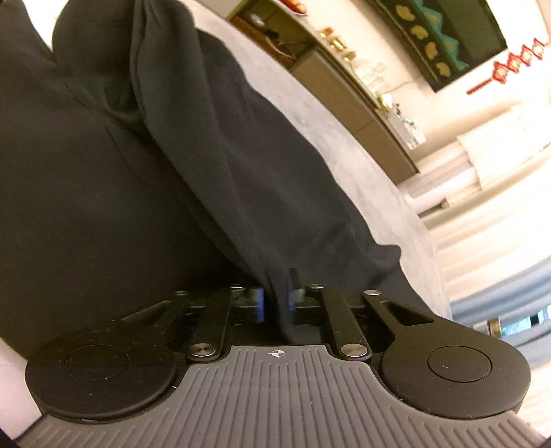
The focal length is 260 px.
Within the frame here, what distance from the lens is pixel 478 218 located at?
5.932 ft

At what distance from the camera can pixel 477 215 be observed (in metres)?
1.824

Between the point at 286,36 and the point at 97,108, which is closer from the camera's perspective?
the point at 97,108

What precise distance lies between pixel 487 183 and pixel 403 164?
0.930 meters

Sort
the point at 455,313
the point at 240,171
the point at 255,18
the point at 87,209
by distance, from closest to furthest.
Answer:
the point at 87,209 < the point at 240,171 < the point at 255,18 < the point at 455,313

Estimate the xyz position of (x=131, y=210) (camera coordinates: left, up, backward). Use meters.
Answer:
(0.079, 0.005, -0.122)

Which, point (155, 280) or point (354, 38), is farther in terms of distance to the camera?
point (354, 38)

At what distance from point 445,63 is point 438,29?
0.953ft

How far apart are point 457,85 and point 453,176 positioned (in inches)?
31.67

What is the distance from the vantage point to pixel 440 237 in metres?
2.042

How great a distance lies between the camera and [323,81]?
140.9 cm

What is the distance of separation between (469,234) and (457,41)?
1.602 meters

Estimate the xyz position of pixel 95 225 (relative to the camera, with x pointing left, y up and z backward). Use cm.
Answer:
(9.2, -0.3, -10.5)

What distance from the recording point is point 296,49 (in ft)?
4.802

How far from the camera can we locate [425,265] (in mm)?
498

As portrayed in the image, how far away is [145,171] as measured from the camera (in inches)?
5.22

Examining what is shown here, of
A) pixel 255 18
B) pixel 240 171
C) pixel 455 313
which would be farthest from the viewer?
pixel 455 313

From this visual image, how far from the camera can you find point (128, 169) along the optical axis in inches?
4.98

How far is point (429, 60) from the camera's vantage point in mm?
1380

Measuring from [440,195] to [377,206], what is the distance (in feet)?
6.681

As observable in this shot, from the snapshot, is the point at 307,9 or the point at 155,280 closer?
the point at 155,280

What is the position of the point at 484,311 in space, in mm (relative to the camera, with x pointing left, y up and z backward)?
(-1596, -708, -1437)
